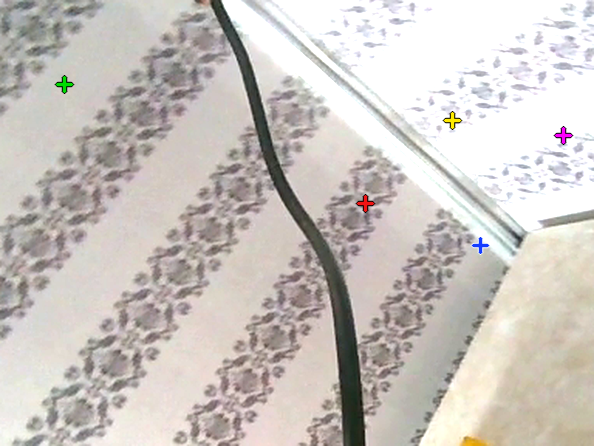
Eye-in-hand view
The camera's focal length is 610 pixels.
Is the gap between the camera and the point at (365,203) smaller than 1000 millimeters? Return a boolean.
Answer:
True
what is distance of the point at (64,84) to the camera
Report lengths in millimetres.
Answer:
671
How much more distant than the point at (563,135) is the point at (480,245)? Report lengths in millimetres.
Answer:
199
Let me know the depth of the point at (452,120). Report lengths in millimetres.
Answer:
731
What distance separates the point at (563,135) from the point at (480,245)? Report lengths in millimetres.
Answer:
237
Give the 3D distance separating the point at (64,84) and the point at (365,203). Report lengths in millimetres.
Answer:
371
